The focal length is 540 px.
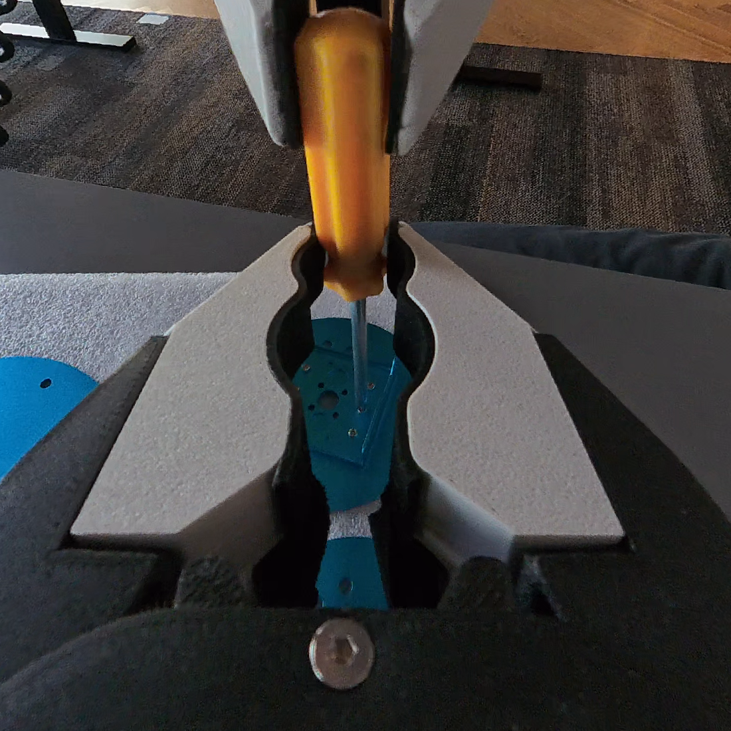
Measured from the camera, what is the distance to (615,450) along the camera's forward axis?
3.05 inches

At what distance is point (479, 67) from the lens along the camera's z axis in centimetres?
154.3

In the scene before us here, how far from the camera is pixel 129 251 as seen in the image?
26.3 centimetres

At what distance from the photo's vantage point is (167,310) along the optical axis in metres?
0.239

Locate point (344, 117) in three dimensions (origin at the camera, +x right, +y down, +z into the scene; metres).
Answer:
(-0.004, -0.045, 0.089)

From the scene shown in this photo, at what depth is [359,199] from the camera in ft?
0.347

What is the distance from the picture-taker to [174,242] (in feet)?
0.872

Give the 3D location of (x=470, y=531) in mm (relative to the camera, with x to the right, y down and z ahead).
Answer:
(13, 19, 71)

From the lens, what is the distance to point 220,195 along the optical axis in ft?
4.340

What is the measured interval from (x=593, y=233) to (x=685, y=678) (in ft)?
1.462

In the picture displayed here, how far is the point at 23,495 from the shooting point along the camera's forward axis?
2.83 inches

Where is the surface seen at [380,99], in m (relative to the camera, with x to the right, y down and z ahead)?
(0.003, -0.048, 0.089)

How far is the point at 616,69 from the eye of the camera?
1.590 meters

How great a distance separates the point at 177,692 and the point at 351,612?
0.017 meters
